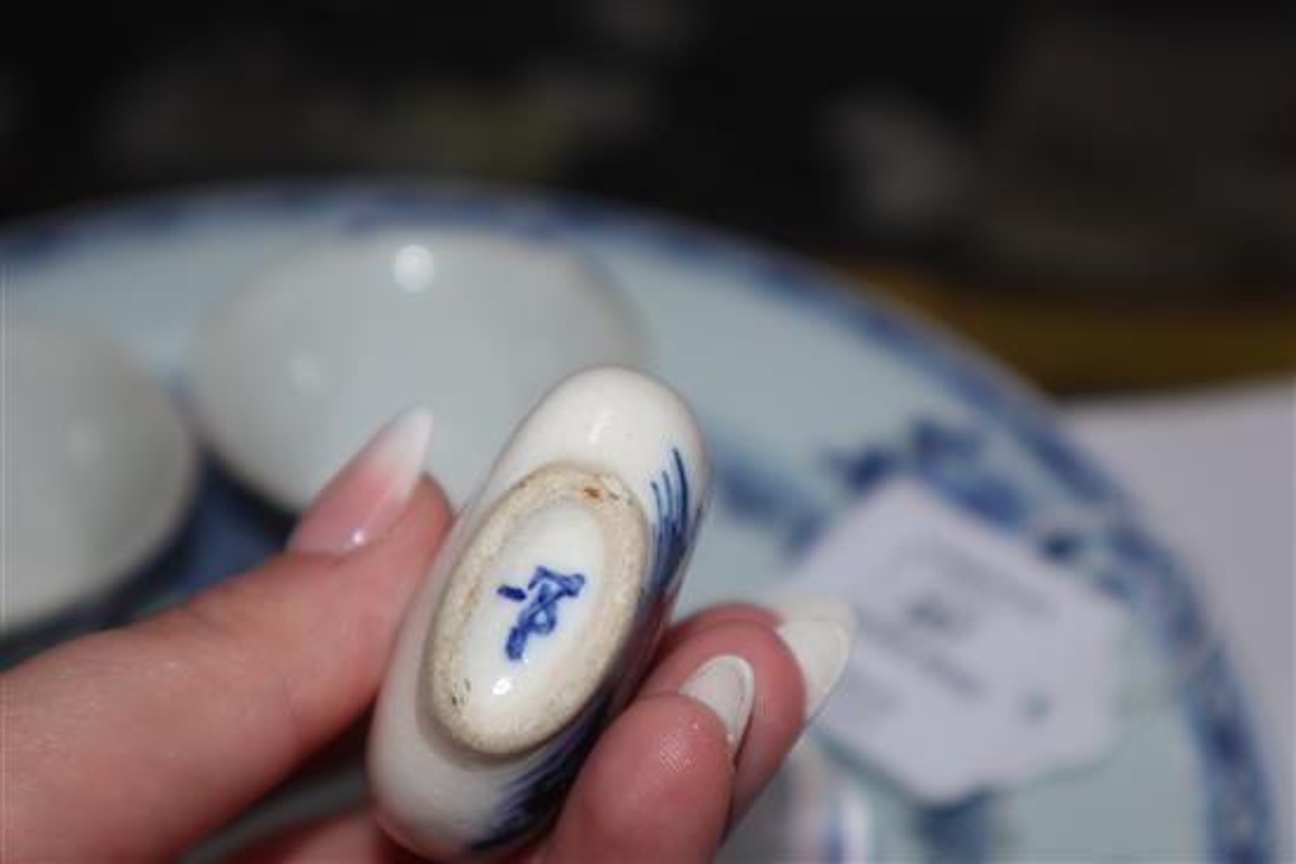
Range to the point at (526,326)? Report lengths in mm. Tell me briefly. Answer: Roughly 417 millimeters from the viewpoint.
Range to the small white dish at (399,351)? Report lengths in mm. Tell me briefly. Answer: Roughly 424 millimeters from the viewpoint.
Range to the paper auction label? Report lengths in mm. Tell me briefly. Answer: Roughly 380 millimeters from the viewpoint.
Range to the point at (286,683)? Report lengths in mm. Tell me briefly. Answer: Roughly 295 millimeters from the viewpoint.
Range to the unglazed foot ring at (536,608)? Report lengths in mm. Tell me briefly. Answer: Roughly 259 millimeters from the viewpoint.
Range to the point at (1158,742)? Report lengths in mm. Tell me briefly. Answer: Roughly 370 millimeters from the viewpoint.
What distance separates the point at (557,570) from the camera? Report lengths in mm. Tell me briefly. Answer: Roughly 261 millimeters.
